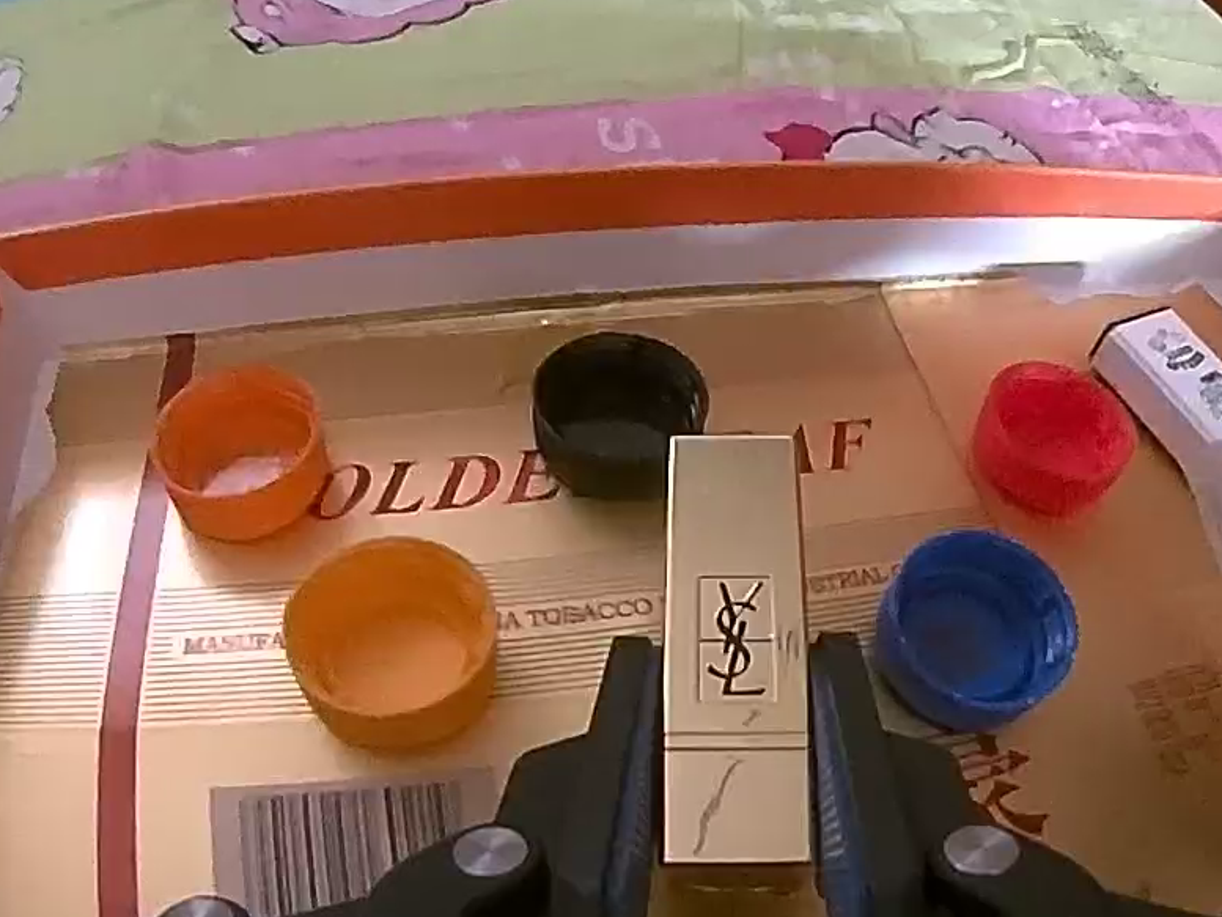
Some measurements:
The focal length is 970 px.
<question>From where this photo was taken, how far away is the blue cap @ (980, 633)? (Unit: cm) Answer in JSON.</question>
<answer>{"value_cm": 14.5}</answer>
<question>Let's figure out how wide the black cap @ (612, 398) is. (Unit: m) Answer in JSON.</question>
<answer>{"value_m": 0.030}</answer>
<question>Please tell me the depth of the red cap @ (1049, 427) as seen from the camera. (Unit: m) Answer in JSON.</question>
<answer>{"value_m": 0.177}</answer>
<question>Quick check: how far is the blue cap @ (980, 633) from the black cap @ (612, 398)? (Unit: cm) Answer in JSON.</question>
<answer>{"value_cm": 7.5}</answer>
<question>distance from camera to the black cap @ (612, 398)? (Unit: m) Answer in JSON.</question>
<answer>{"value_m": 0.170}</answer>
